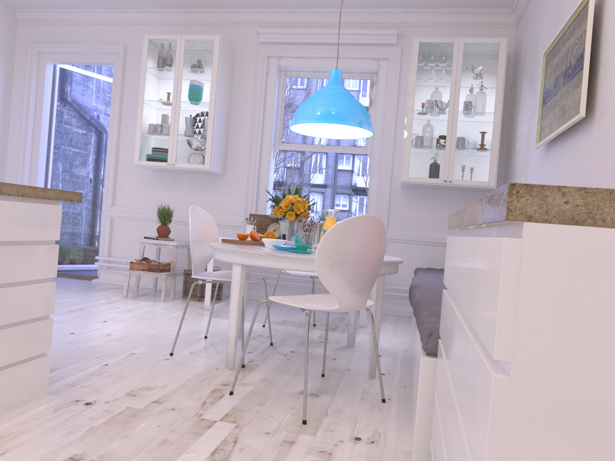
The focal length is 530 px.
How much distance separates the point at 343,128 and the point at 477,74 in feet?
5.40

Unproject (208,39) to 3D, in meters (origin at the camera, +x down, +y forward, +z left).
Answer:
(-1.84, 5.13, 0.96)

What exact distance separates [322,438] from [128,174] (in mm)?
4451

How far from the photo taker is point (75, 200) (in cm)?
233

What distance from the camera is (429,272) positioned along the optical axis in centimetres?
435

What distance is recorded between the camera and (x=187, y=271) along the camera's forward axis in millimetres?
5080

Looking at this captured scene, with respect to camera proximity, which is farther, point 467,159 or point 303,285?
point 303,285

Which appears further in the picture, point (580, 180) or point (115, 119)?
point (115, 119)

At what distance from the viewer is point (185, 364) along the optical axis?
279cm

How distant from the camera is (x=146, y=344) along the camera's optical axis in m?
3.15

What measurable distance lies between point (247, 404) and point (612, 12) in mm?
2375

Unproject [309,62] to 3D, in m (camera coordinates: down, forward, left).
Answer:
(-1.70, 5.38, -0.02)

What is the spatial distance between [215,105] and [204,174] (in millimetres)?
777

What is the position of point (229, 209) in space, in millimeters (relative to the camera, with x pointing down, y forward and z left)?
(-220, 5492, 808)

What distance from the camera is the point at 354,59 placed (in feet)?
17.4

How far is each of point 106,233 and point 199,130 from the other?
5.31ft

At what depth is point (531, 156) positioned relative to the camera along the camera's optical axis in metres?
3.88

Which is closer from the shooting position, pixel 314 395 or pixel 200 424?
pixel 200 424

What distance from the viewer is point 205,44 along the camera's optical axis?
5134mm

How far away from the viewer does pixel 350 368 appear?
9.76 feet

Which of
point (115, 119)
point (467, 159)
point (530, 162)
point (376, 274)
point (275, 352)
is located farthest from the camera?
point (115, 119)

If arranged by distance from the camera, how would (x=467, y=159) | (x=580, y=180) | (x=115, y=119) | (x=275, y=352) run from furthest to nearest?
(x=115, y=119) > (x=467, y=159) > (x=275, y=352) > (x=580, y=180)

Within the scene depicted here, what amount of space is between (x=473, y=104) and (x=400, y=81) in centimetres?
83
